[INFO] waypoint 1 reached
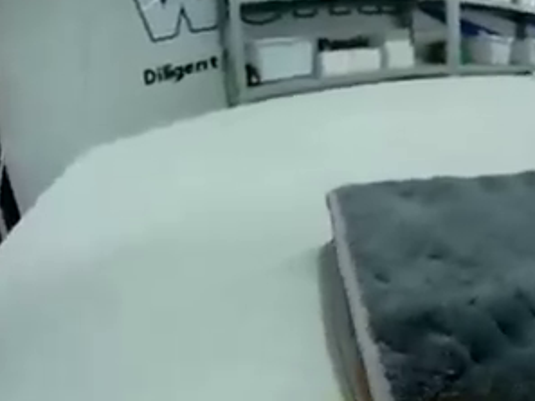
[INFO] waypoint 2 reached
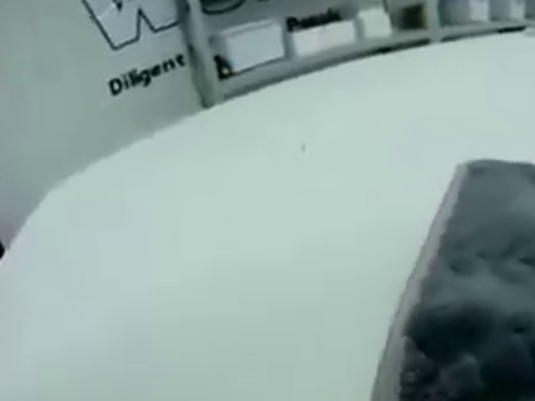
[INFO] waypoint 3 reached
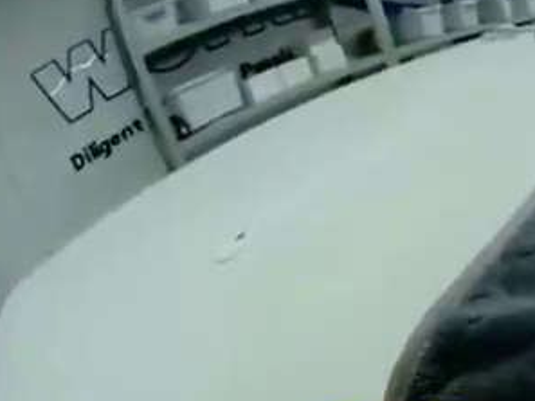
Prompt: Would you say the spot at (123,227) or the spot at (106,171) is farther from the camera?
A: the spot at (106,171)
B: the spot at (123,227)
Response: A

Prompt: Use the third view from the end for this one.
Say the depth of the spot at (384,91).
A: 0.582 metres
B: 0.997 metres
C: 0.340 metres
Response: B

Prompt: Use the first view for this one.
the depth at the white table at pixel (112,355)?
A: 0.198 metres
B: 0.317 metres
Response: A

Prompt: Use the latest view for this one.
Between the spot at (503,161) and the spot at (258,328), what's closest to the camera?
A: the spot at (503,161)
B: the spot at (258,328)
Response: B

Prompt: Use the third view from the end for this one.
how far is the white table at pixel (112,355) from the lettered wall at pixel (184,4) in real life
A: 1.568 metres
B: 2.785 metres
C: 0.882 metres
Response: B

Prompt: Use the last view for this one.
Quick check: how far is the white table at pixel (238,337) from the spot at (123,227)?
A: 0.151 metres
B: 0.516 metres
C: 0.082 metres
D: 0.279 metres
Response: B

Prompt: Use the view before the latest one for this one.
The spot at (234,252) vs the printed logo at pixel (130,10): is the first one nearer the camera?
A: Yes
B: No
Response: A

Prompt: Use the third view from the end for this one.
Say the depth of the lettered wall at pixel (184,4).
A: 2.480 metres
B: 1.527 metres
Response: A

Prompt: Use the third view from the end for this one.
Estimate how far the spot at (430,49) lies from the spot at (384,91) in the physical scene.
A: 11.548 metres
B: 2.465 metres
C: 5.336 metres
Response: B

